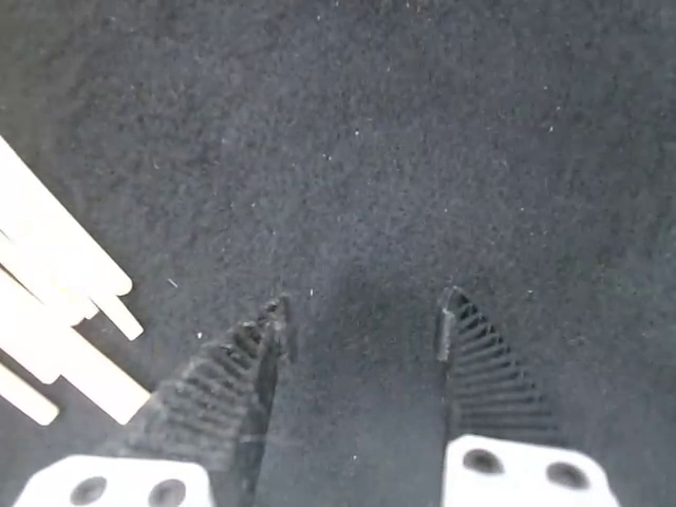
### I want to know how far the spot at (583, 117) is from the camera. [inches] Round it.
6 inches.

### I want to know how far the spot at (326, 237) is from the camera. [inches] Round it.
6 inches.

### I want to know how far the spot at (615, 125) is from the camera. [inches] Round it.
6 inches.

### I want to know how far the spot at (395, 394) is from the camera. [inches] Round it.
6 inches.

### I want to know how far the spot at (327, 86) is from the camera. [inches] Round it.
5 inches.

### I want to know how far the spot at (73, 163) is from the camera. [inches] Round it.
5 inches.

